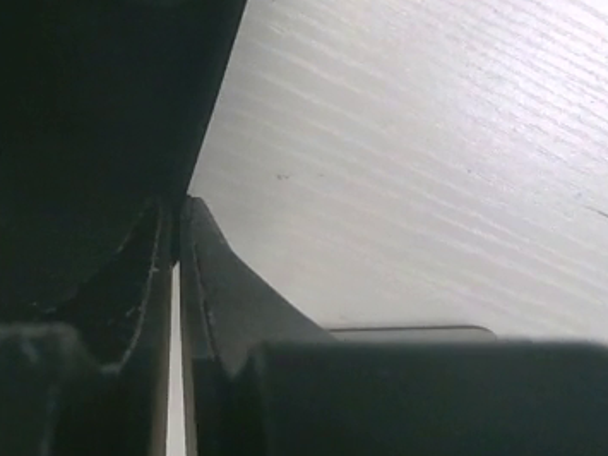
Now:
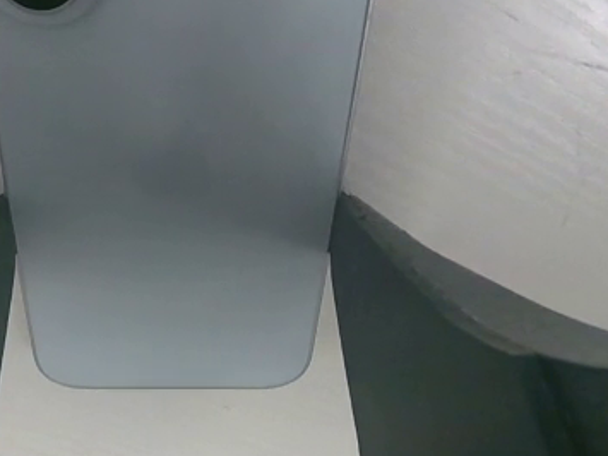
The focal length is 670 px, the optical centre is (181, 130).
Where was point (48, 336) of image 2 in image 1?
out of view
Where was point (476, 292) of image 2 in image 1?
on the gripper
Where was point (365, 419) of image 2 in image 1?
on the gripper
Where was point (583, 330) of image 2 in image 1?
on the gripper
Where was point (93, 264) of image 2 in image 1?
out of view
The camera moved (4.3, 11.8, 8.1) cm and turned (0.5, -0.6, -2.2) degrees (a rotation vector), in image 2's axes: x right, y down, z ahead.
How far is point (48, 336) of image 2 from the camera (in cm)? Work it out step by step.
Same point in image 1: out of view, so can't triangulate
Estimated depth ≈ 16.2 cm
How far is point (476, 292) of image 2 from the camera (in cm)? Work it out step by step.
Same point in image 1: it moves with the camera, so can't triangulate
Estimated depth ≈ 9.0 cm
